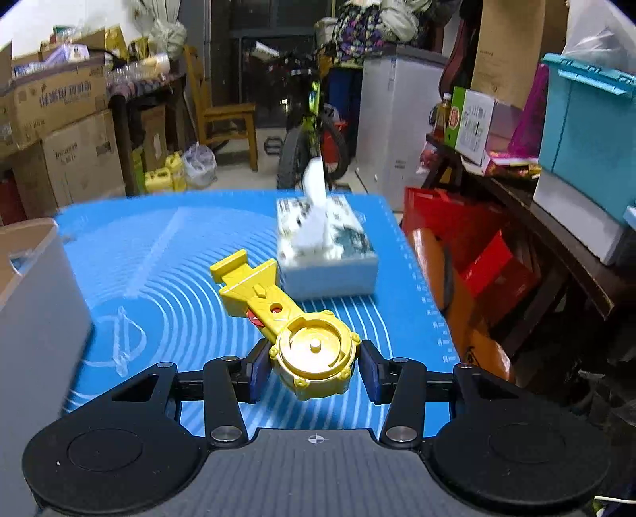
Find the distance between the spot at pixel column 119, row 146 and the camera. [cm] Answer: About 96.3 cm from the camera.
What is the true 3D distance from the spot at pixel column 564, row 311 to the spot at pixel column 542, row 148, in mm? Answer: They're about 381 mm apart.
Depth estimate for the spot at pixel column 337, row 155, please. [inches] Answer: I'd say 61.0 in.
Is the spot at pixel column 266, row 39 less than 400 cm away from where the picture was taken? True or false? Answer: true
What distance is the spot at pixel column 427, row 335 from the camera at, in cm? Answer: About 26.7 cm.
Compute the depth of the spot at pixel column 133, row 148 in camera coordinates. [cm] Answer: Depth: 107.1 cm.
